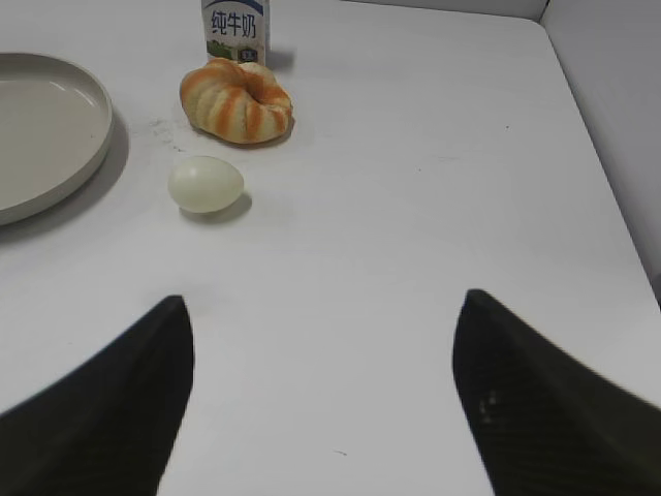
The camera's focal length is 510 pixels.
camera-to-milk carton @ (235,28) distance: 50.4 cm
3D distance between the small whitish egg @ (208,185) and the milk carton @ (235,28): 19.8 cm
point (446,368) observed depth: 35.6 cm
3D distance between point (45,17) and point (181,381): 70.0 cm
